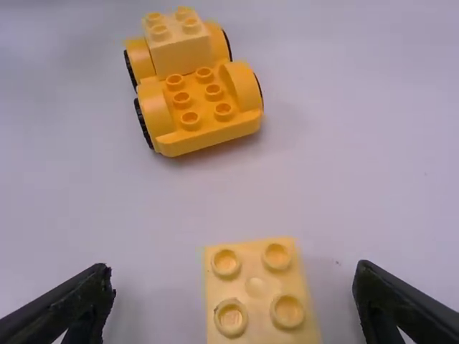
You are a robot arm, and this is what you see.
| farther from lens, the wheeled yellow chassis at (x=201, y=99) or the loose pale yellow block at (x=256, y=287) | wheeled yellow chassis |
